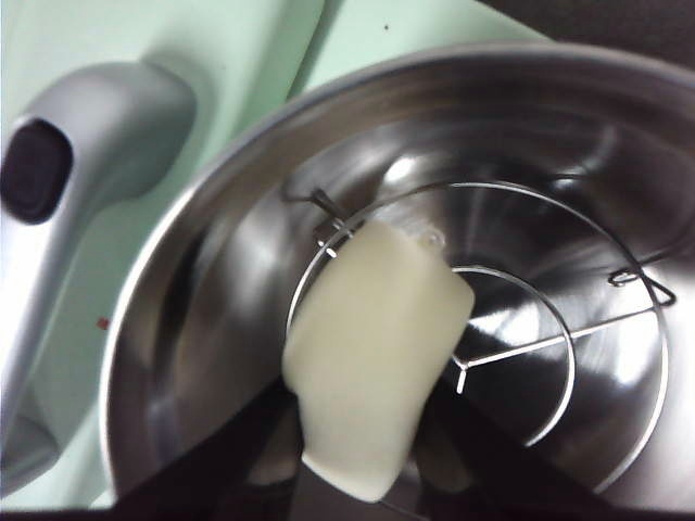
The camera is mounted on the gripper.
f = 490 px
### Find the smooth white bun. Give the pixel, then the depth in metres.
<375, 352>, 0.096 meters

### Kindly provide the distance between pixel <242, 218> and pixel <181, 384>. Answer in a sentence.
As the crow flies, pixel <242, 218> to pixel <181, 384> is 0.042 meters.

